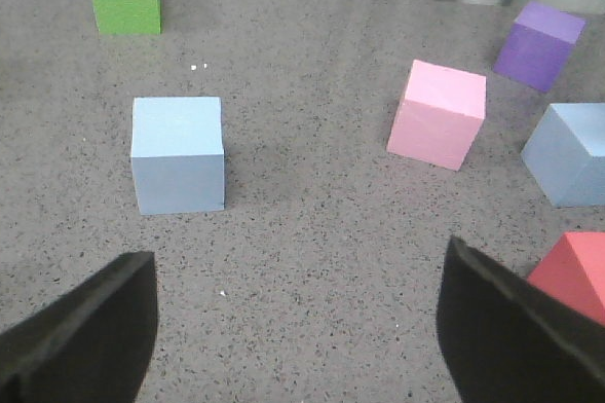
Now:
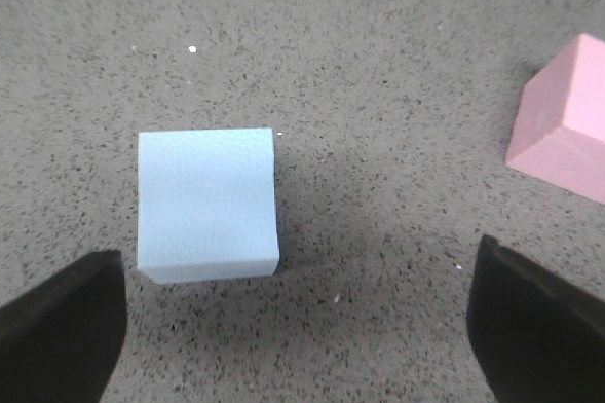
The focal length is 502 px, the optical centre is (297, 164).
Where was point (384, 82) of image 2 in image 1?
[301, 110]
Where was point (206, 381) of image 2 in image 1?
[173, 270]
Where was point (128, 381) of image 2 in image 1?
hidden
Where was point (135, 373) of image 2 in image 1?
hidden
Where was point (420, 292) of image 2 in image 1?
[331, 219]
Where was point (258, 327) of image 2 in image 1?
[212, 239]
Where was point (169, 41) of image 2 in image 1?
[154, 90]
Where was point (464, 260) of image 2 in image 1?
[361, 201]
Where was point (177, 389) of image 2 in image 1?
hidden
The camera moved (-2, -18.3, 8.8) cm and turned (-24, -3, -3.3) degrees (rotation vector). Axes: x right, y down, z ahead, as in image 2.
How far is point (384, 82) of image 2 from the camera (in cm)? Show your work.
Match in image 1: (301, 110)
Lens distortion: small
Corrected for the turn = (301, 110) rotated by (24, 3, 3.3) degrees = (341, -127)
Disparity in y = -127 - 82 = -209 px
Pixels from centre = -127 - 164 = -291 px
Depth = (focal length · move down - pixels from centre · move ahead) / disparity = (502 · (-18.3) - (-291) · 8.8) / (-209) = (-9186.6 - (-2560.8)) / (-209) = -6625.8 / (-209) = 31.7 cm
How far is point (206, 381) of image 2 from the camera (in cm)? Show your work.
Match in image 1: (173, 270)
Lens distortion: small
Corrected for the turn = (173, 270) rotated by (24, 3, 3.3) degrees = (201, 50)
Disparity in y = 50 - 381 = -331 px
Pixels from centre = 50 - 164 = -114 px
Depth = (focal length · move down - pixels from centre · move ahead) / disparity = (502 · (-18.3) - (-114) · 8.8) / (-331) = (-9186.6 - (-1003.2)) / (-331) = -8183.4 / (-331) = 24.7 cm
